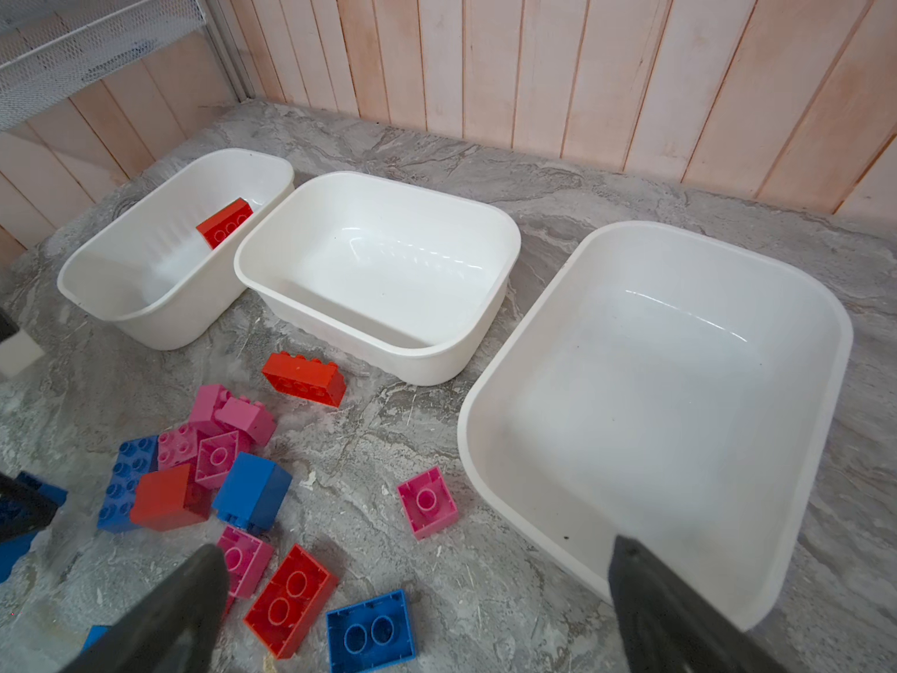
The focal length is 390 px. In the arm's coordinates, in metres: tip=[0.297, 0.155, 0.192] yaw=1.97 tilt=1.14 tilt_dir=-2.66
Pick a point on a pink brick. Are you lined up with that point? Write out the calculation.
Pink brick: pixel (220, 448)
Going straight down, the gripper lands at: (456, 624)
Offset right in the picture ≈ -0.174 m
Offset up in the picture ≈ 0.108 m
Picture right, in the arm's axes = (cos(yaw), sin(yaw)) = (cos(1.97), sin(1.97)) = (-0.389, 0.921)
Picture up, in the arm's axes = (-sin(yaw), cos(yaw)) = (-0.921, -0.389)
Move = offset right × picture right + offset up × picture up = -0.174 × (-0.389, 0.921) + 0.108 × (-0.921, -0.389) = (-0.032, -0.202) m
Target = tip + move = (0.297, 0.155) + (-0.032, -0.202) = (0.265, -0.047) m
Length of the move = √((-0.032)² + (-0.202)²) = 0.205 m
Lined up (within 0.02 m)? 0.205 ≥ 0.02, so no
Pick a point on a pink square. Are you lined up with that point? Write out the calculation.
Pink square: pixel (425, 497)
Going straight down, the gripper lands at: (456, 624)
Offset right in the picture ≈ -0.015 m
Offset up in the picture ≈ 0.066 m
Picture right, in the arm's axes = (cos(yaw), sin(yaw)) = (cos(1.97), sin(1.97)) = (-0.389, 0.921)
Picture up, in the arm's axes = (-sin(yaw), cos(yaw)) = (-0.921, -0.389)
Move = offset right × picture right + offset up × picture up = -0.015 × (-0.389, 0.921) + 0.066 × (-0.921, -0.389) = (-0.055, -0.039) m
Target = tip + move = (0.297, 0.155) + (-0.055, -0.039) = (0.242, 0.116) m
Length of the move = √((-0.055)² + (-0.039)²) = 0.067 m
Lined up (within 0.02 m)? 0.067 ≥ 0.02, so no
